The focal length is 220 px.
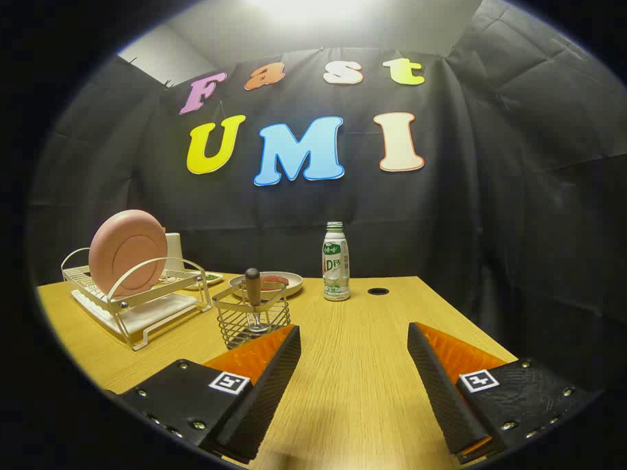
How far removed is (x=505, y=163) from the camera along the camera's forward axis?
0.469m

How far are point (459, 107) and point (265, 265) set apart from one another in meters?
1.034

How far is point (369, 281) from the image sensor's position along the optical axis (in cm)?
65.9

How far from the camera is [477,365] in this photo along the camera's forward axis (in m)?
0.067

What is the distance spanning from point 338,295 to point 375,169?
0.512m

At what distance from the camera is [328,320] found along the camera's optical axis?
1.201 ft

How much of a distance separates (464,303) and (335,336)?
0.594 m

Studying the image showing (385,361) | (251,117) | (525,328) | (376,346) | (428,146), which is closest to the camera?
(385,361)

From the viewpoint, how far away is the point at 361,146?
738 millimetres

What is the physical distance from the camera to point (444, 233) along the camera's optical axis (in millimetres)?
674

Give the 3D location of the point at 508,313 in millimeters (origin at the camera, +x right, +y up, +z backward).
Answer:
(570, -278, -441)

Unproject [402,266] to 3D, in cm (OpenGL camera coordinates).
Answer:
(29.5, -12.2, -70.4)

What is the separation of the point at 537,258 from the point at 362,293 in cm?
49.3

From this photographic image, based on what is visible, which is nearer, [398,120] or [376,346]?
[376,346]

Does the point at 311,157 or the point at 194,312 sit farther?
the point at 311,157

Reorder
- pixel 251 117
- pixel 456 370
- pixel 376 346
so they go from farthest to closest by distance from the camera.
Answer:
pixel 251 117
pixel 376 346
pixel 456 370

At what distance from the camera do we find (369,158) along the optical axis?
2.400 feet

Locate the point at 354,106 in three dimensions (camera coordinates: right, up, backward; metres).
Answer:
(0.133, 0.591, -0.748)

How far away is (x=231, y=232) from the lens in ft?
2.680

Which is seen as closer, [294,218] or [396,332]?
[396,332]

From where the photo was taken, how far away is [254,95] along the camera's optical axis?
0.828 metres

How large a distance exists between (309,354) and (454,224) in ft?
2.193

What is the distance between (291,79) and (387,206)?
2.713ft
